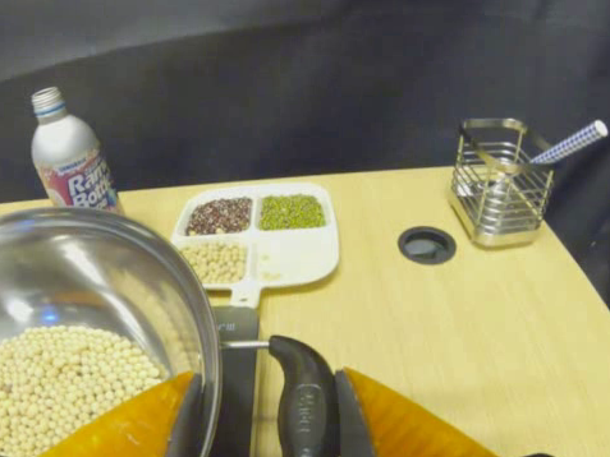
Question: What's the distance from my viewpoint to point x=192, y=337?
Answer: Point x=192, y=337 sits about 17cm away.

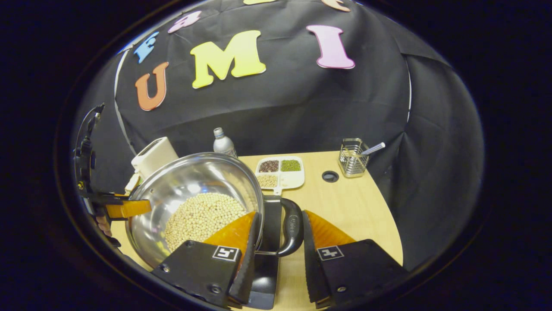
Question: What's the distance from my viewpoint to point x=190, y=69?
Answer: Point x=190, y=69 sits about 43cm away.

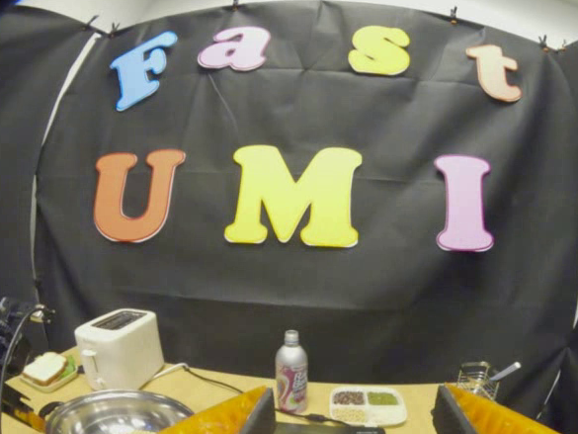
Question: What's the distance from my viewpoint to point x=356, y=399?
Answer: Point x=356, y=399 sits about 56cm away.

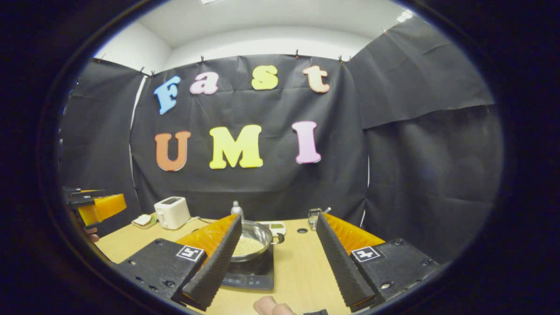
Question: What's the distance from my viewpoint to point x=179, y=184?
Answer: Point x=179, y=184 sits about 89cm away.

